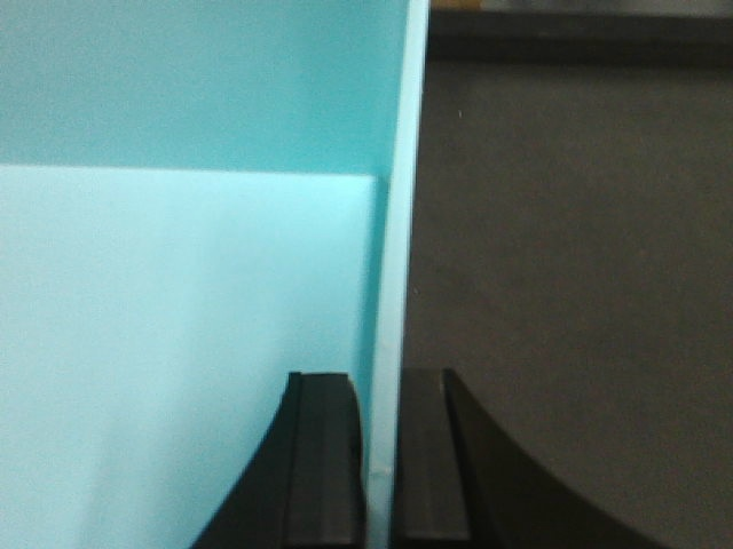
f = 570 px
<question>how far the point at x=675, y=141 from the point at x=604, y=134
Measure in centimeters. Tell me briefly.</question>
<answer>Looks like 8.5 cm.</answer>
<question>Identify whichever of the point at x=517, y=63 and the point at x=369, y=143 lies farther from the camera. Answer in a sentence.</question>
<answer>The point at x=517, y=63 is the farther one.</answer>
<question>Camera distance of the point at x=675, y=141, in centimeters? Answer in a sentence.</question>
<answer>It's roughly 71.7 cm from the lens.</answer>
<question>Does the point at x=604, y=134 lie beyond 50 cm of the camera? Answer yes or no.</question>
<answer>Yes</answer>
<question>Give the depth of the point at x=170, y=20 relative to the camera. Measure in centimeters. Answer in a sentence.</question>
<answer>It's roughly 19.3 cm from the lens.</answer>
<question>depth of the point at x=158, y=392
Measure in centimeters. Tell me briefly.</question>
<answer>About 20.7 cm.</answer>
